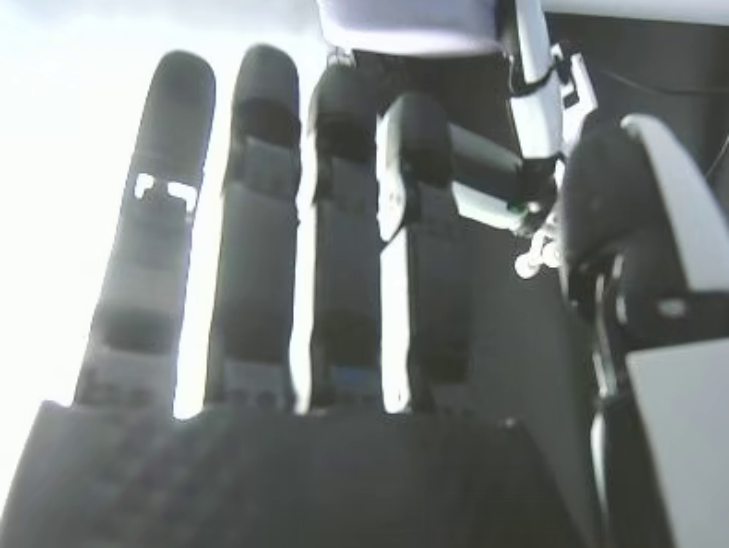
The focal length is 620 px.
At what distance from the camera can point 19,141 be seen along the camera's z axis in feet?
1.77

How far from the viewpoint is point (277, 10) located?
27.07 inches

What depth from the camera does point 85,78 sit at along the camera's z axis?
565mm

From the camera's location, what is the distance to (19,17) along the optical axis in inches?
20.40

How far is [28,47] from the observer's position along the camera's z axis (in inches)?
20.80
